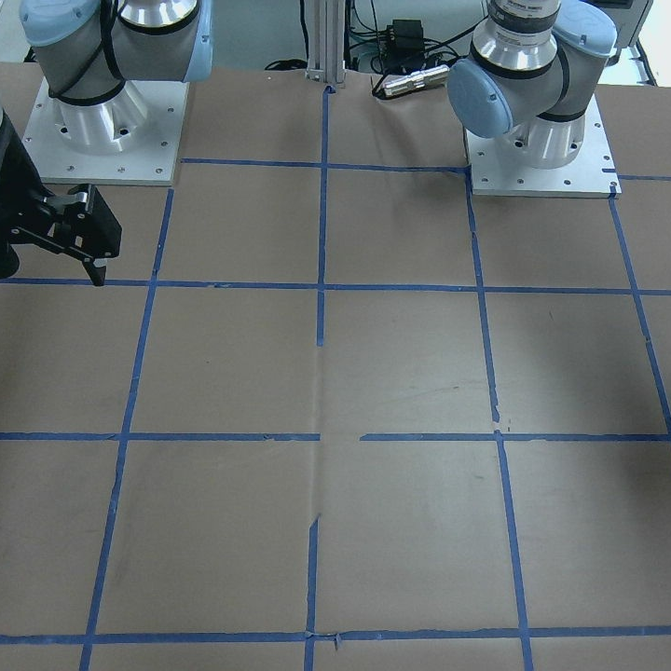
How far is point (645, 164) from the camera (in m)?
1.13
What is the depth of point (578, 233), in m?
1.04
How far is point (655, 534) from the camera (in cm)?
81.2
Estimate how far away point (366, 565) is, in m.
0.77
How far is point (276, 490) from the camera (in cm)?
81.3
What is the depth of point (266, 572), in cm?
76.6
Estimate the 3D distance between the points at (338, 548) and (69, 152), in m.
0.77
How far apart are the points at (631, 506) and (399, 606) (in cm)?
32.3
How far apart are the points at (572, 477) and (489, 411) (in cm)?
13.5
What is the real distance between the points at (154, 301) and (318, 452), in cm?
33.6
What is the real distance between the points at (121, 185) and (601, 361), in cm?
79.1
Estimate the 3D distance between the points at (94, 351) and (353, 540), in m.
0.44
